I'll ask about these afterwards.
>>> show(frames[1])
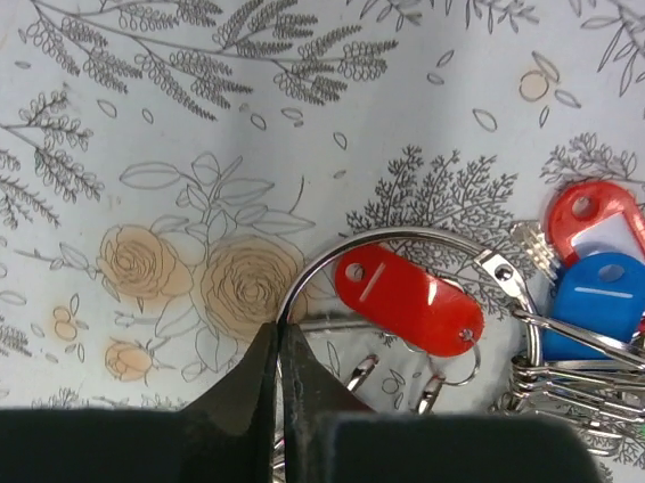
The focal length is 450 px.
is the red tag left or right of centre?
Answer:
Right.
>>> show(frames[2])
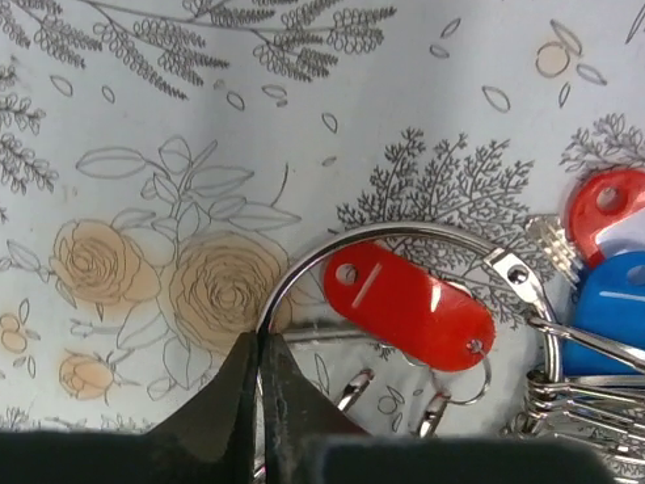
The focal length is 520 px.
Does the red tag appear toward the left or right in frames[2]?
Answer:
Right.
